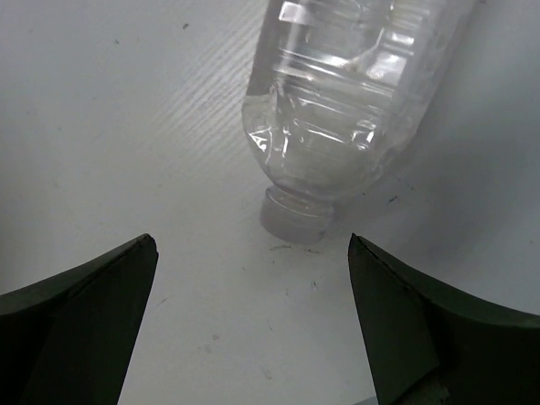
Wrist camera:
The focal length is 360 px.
How far away from the viewer does the surface at (264, 186) sit?
approximately 9.8 inches
How far away from the viewer does the surface at (217, 111) sit?
approximately 9.4 inches
How far away from the viewer does the surface at (266, 300) sit?
approximately 10.8 inches
How far away from the viewer does the surface at (322, 207) sit?
approximately 7.5 inches
How far away from the viewer does the surface at (359, 263) sit?
approximately 5.3 inches
How far away from the viewer does the surface at (36, 19) sit?
approximately 9.8 inches
